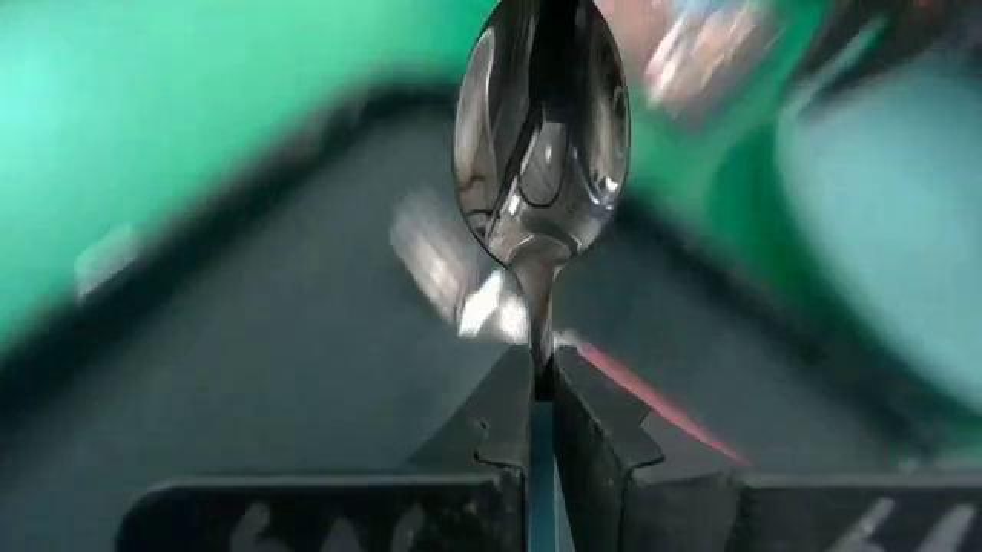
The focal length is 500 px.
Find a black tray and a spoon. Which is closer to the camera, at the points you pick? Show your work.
Black tray: pixel (261, 358), depth: about 19.9 cm
Spoon: pixel (543, 123), depth: about 11.0 cm
Comparison: 11.0 < 19.9
Answer: spoon
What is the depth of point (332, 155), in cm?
25.0
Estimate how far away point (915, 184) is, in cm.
34.5
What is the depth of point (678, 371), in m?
0.241
